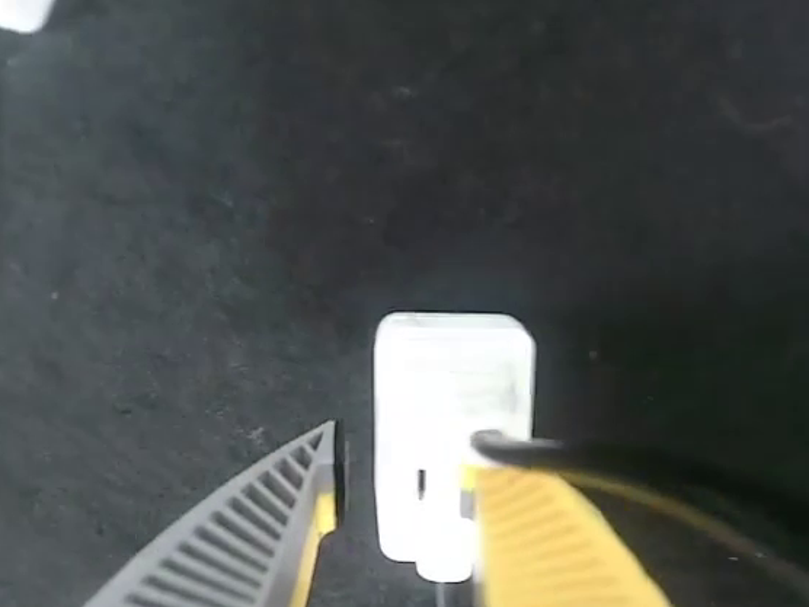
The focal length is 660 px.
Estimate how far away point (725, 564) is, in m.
0.13
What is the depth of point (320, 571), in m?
0.13
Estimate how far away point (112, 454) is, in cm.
12.7
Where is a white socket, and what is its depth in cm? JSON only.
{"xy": [450, 393], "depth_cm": 10.5}
